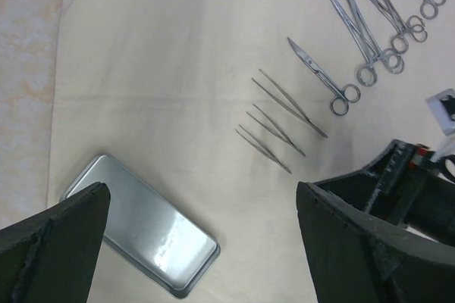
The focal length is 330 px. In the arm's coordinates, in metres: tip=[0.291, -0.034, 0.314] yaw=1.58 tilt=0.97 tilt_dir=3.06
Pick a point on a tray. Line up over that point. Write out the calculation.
Tray: at (152, 235)
Spot straight below the gripper: (174, 182)
Gap right in the picture ≈ -0.028 m
Gap up in the picture ≈ -0.070 m
Picture right, in the arm's axes = (cos(yaw), sin(yaw)) = (cos(1.58), sin(1.58)) = (-0.009, 1.000)
Picture up, in the arm's axes = (-sin(yaw), cos(yaw)) = (-1.000, -0.009)
Move = gap right × picture right + gap up × picture up = -0.028 × (-0.009, 1.000) + (-0.070) × (-1.000, -0.009) = (0.070, -0.027) m
New position = tip + move = (0.291, -0.034) + (0.070, -0.027) = (0.361, -0.061) m
Distance to move = √(0.070² + (-0.027)²) = 0.075 m
Lined up before the move (within 0.02 m)? 0.075 ≥ 0.02, so no
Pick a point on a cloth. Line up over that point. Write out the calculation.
Cloth: at (173, 30)
Spot straight below the gripper: (174, 182)
Gap right in the picture ≈ -0.003 m
Gap up in the picture ≈ 0.206 m
Picture right, in the arm's axes = (cos(yaw), sin(yaw)) = (cos(1.58), sin(1.58)) = (-0.009, 1.000)
Picture up, in the arm's axes = (-sin(yaw), cos(yaw)) = (-1.000, -0.009)
Move = gap right × picture right + gap up × picture up = -0.003 × (-0.009, 1.000) + 0.206 × (-1.000, -0.009) = (-0.206, -0.005) m
New position = tip + move = (0.291, -0.034) + (-0.206, -0.005) = (0.085, -0.039) m
Distance to move = √((-0.206)² + (-0.005)²) = 0.206 m
Lined up before the move (within 0.02 m)? 0.206 ≥ 0.02, so no
